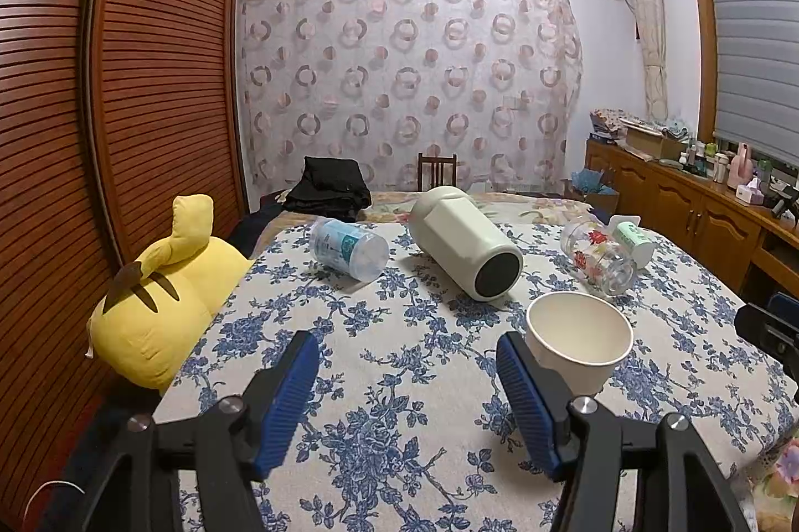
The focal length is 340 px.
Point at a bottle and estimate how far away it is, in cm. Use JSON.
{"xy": [345, 248], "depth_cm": 36.0}
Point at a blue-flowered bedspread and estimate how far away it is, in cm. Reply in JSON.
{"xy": [406, 490], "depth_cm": 16.4}
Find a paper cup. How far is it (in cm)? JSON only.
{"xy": [576, 335], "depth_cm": 20.1}
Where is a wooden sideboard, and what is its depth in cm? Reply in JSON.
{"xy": [683, 203], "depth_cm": 122.5}
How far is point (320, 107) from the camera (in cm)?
197.5
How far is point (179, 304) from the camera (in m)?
0.50
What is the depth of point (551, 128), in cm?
204.3
